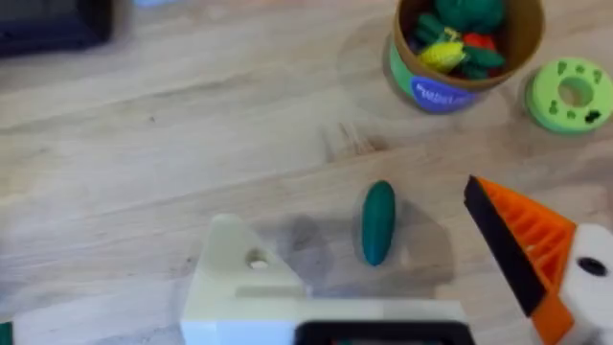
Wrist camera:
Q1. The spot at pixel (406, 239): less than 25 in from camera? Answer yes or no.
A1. yes

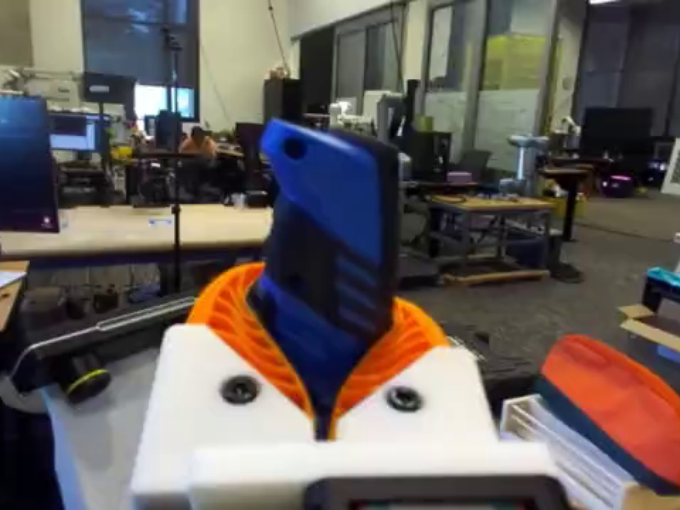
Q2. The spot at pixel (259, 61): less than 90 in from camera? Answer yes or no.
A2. no

